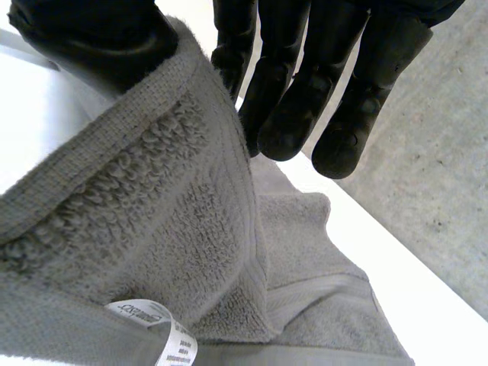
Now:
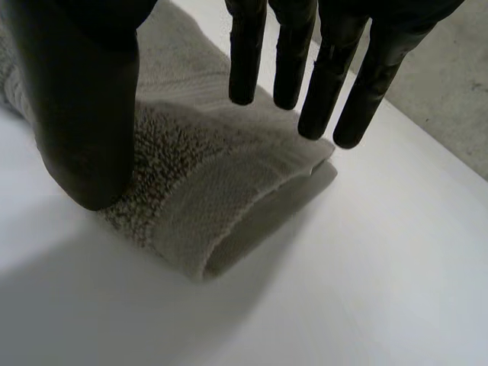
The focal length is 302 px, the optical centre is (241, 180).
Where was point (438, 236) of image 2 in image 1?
out of view
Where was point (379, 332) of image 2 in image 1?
out of view
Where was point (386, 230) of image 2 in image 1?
out of view
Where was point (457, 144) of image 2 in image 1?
out of view
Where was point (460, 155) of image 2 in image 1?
out of view
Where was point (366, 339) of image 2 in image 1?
out of view
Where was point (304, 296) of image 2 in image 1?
out of view
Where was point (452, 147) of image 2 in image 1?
out of view
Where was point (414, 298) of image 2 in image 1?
out of view
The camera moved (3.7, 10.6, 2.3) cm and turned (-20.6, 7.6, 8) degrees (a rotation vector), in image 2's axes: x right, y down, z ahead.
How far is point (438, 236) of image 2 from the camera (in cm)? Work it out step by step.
In image 1: out of view, so can't triangulate
Depth by eye ~ 32.8 cm
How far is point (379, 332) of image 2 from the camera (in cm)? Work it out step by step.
In image 1: out of view, so can't triangulate
Depth by eye ~ 22.3 cm
